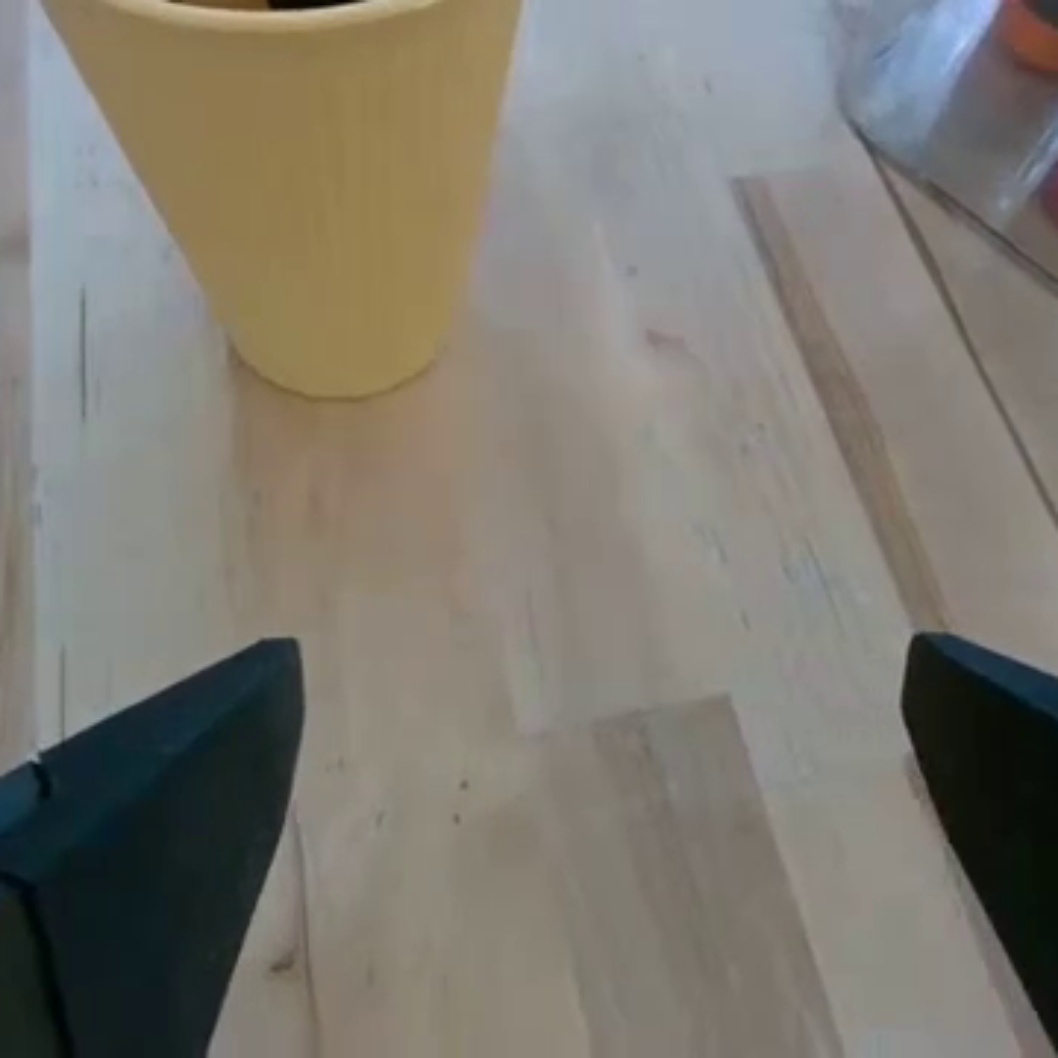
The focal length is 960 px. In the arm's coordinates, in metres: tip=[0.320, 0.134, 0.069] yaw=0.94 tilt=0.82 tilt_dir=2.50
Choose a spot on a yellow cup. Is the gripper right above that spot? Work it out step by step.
Yellow cup: pixel (304, 119)
Going straight down, the gripper lands at: (588, 815)
Error right in the image: about -0.044 m
Error up in the image: about 0.079 m
Image right, in the arm's axes = (cos(yaw), sin(yaw)) = (cos(0.94), sin(0.94)) = (0.590, 0.808)
Image up, in the arm's axes = (-sin(yaw), cos(yaw)) = (-0.808, 0.590)
Move = error right * image right + error up * image up = -0.044 * (0.590, 0.808) + 0.079 * (-0.808, 0.590) = (-0.090, 0.011) m
Target = tip + move = (0.320, 0.134) + (-0.090, 0.011) = (0.230, 0.145) m
Length of the move = sqrt((-0.090)^2 + 0.011^2) = 0.091 m
Lined up (within 0.02 m)? 0.091 >= 0.02, so no
